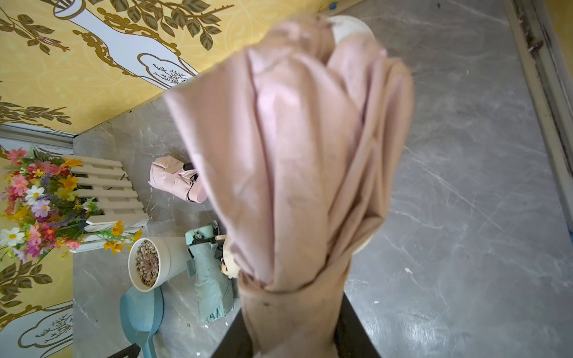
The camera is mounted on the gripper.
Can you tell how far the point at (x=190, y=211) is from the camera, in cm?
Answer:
46.0cm
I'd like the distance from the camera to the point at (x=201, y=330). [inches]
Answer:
16.7in
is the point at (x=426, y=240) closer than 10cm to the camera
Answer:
No
